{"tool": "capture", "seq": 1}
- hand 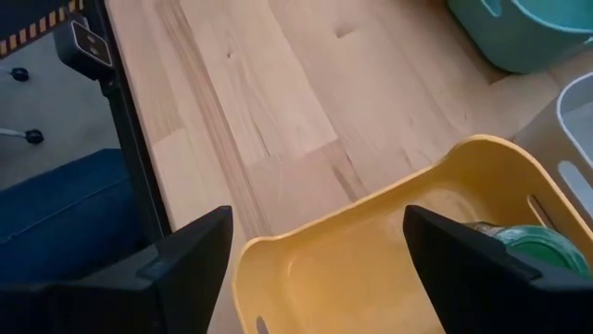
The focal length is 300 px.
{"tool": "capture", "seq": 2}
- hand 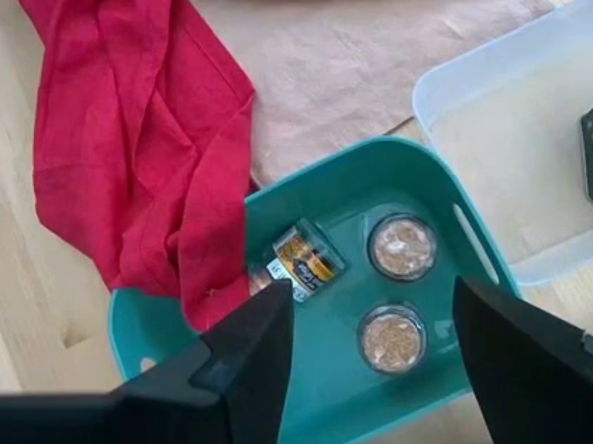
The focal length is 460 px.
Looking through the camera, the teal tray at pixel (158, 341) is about 28.1 cm away.
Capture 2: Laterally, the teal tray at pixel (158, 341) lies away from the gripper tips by 11.3 cm to the left.
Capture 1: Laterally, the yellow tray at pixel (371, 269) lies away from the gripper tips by 5.4 cm to the right.
